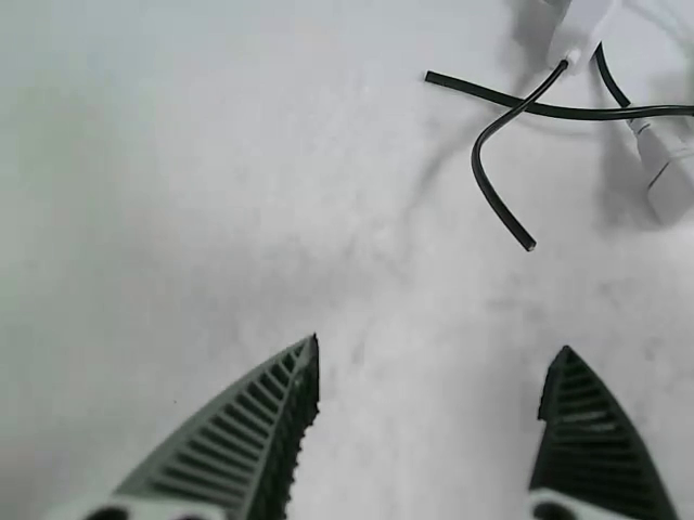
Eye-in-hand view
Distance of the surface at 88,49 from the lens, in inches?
7.6in.

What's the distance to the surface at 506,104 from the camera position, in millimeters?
211mm.

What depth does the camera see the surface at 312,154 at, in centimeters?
19.5cm.

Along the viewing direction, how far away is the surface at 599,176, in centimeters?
21.5cm.

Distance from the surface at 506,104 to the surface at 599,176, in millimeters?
51mm.

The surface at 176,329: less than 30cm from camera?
Yes.

